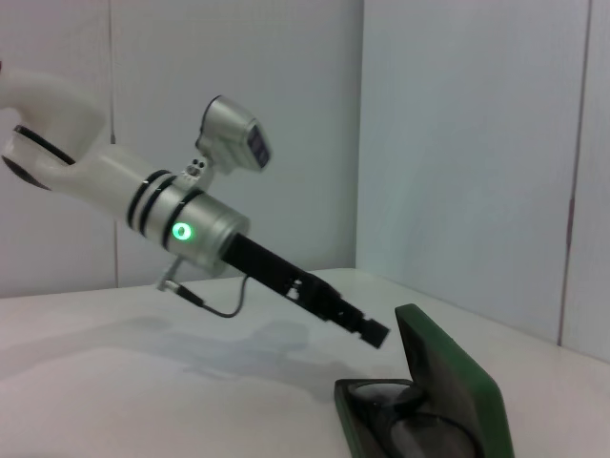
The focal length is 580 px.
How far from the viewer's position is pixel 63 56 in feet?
2.149

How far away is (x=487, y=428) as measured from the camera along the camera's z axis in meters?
0.300

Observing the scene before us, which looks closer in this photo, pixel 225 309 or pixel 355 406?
pixel 355 406

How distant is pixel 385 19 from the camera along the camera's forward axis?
0.772m

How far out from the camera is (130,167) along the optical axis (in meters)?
0.396

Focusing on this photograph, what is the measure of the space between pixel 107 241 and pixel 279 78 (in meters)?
0.315

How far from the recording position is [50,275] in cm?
70.1

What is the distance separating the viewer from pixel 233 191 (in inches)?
31.49

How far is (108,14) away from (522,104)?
0.469m

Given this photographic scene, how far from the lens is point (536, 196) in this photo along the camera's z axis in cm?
57.8

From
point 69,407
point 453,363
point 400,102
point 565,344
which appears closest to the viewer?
point 453,363

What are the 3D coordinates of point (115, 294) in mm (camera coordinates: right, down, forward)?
(-242, 79, 717)

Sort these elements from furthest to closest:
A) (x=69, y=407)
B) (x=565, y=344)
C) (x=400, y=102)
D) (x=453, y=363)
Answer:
(x=400, y=102) → (x=565, y=344) → (x=69, y=407) → (x=453, y=363)

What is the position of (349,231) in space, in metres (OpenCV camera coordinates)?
(0.060, 0.001, 0.915)

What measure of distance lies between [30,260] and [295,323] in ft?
1.062

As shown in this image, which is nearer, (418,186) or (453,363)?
(453,363)

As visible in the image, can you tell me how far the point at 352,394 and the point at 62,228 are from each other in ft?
1.458

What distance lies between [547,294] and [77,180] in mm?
448

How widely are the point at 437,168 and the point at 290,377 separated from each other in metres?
0.336

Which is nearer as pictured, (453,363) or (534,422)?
(453,363)

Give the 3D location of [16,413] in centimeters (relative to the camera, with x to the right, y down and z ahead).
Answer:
(-21.2, 13.2, 41.8)

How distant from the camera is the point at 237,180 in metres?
0.800

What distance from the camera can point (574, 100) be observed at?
1.735ft
